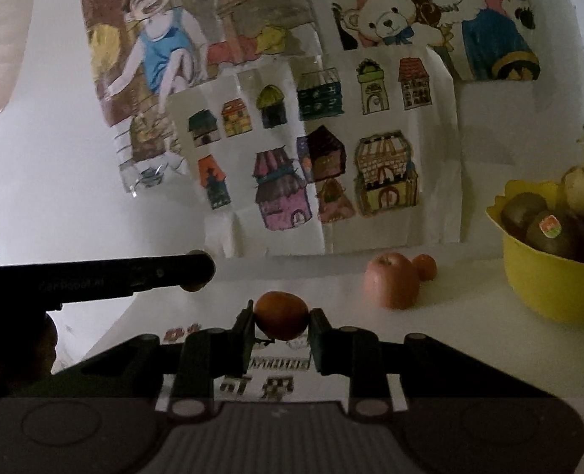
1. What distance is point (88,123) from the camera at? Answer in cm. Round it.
Roughly 46 centimetres from the viewpoint.
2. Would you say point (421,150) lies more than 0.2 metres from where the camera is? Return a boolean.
True
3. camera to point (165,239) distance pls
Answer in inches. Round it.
Looks like 21 inches.
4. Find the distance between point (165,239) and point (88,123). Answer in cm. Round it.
Roughly 27 centimetres.
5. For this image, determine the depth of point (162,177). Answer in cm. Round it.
Depth: 47 centimetres.
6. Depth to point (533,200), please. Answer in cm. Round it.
About 25 centimetres from the camera.
